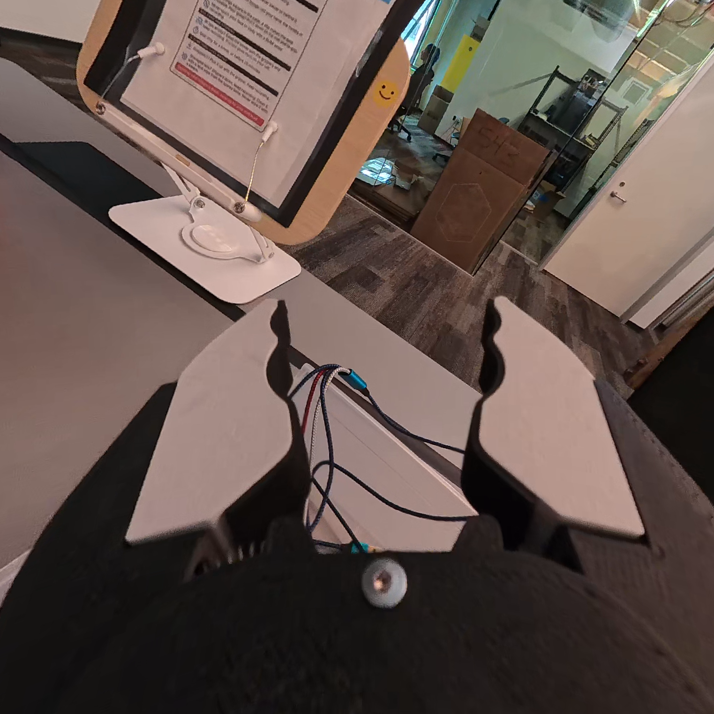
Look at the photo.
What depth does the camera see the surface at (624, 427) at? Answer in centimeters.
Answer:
7.5
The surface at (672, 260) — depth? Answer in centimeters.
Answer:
311.0
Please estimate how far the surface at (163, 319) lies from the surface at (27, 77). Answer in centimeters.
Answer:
60.6
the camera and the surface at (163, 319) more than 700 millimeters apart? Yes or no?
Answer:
no
